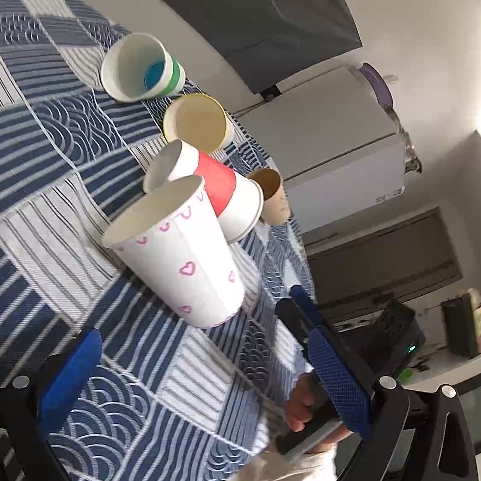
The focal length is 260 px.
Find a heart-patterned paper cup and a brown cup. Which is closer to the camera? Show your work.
Heart-patterned paper cup: at (168, 236), depth ≈ 12.1 cm
Brown cup: at (275, 214), depth ≈ 39.4 cm
Comparison: 12.1 < 39.4
Answer: heart-patterned paper cup
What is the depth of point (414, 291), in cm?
212.3
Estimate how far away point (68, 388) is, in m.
0.074
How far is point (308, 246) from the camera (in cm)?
283.7
